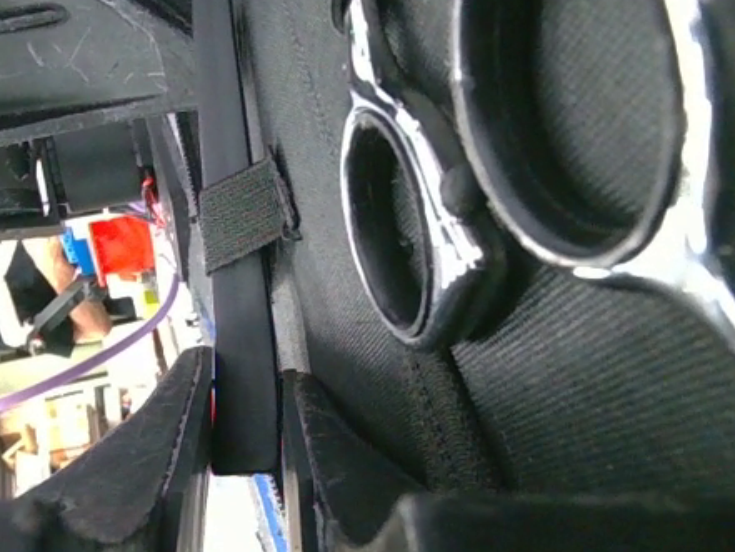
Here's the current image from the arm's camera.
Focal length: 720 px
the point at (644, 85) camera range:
2in
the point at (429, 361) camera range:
4in
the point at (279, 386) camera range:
5in
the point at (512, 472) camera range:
3in
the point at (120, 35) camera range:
6in
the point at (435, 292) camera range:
3in
